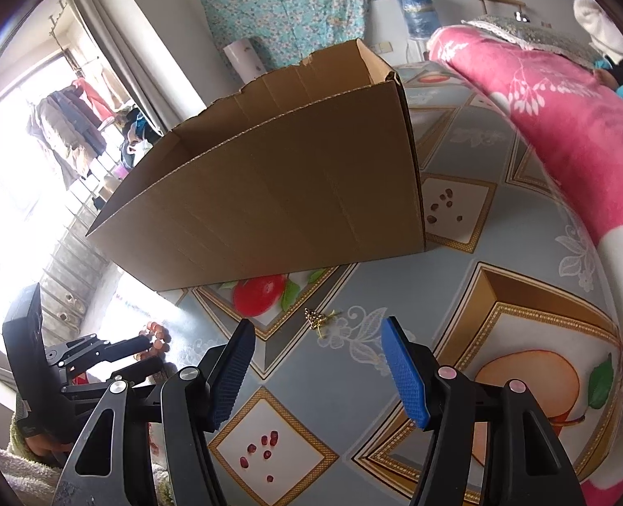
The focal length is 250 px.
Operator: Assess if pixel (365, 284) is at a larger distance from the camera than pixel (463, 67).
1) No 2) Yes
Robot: 1
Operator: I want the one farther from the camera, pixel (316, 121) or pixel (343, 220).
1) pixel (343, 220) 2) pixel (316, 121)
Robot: 1
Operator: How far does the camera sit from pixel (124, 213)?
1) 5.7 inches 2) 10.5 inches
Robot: 1
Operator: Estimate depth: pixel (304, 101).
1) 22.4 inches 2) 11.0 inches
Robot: 2
